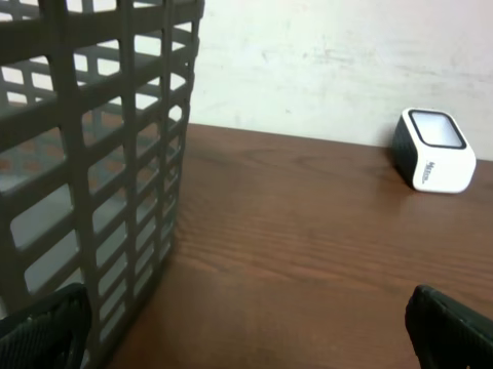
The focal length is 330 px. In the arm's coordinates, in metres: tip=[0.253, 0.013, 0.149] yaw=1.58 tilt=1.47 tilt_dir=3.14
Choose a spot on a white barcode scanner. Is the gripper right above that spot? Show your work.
White barcode scanner: pixel (432, 152)
Going straight down, the gripper lands: below the image
Gap right in the image ≈ 0.269 m
Gap up in the image ≈ 0.348 m
Image right, in the arm's axes = (cos(yaw), sin(yaw)) = (cos(1.58), sin(1.58)) = (-0.009, 1.000)
Image up, in the arm's axes = (-sin(yaw), cos(yaw)) = (-1.000, -0.009)
Move = gap right * image right + gap up * image up = 0.269 * (-0.009, 1.000) + 0.348 * (-1.000, -0.009) = (-0.350, 0.266) m
Goal = tip + move = (0.253, 0.013) + (-0.350, 0.266) = (-0.097, 0.279) m
Length of the move = sqrt((-0.350)^2 + 0.266^2) = 0.440 m
Lined up (within 0.02 m)? 0.440 >= 0.02, so no
